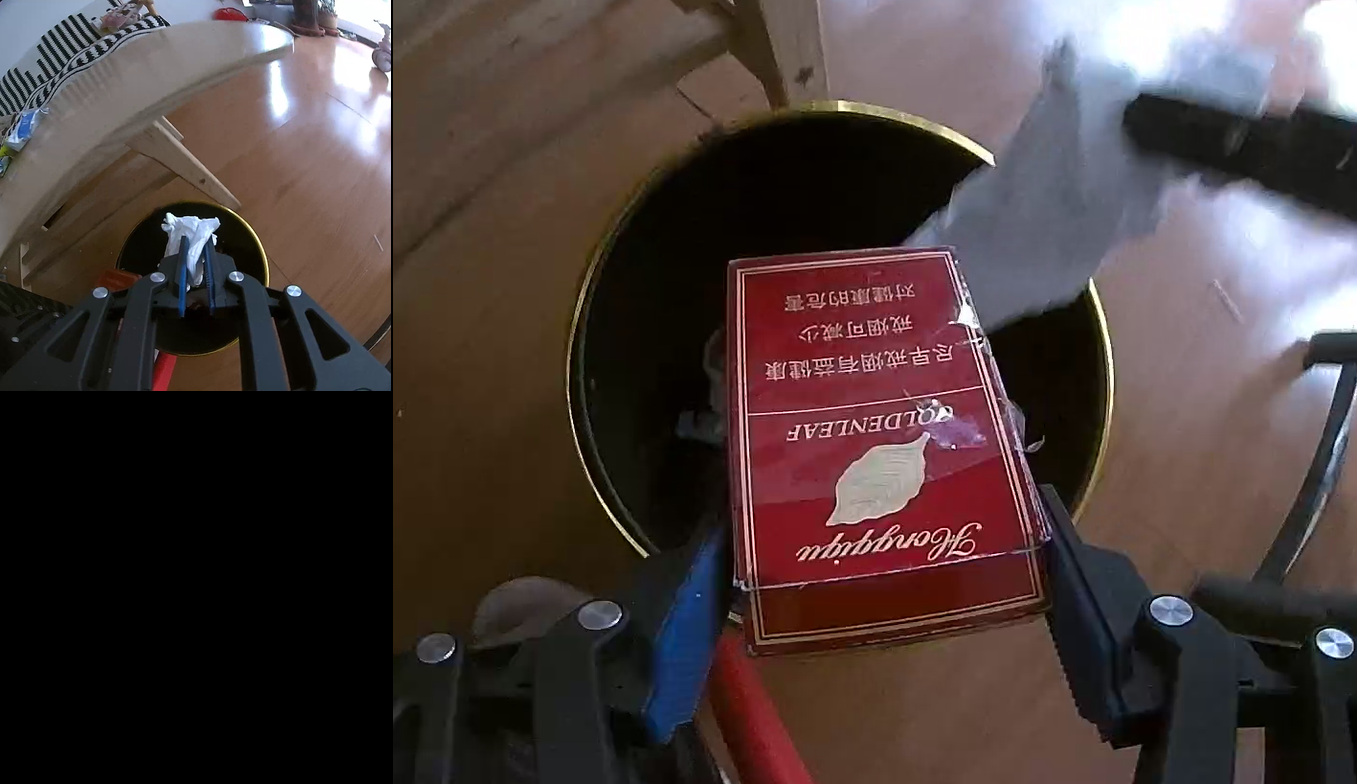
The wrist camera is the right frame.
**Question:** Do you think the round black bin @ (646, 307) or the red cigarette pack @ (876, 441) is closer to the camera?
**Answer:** red cigarette pack

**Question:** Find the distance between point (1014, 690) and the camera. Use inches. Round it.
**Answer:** 20

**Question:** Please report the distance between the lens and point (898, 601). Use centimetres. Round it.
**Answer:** 10

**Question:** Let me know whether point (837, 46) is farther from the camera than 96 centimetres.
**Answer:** no

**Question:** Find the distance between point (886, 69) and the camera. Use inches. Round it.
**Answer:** 25

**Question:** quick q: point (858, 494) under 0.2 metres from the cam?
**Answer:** yes

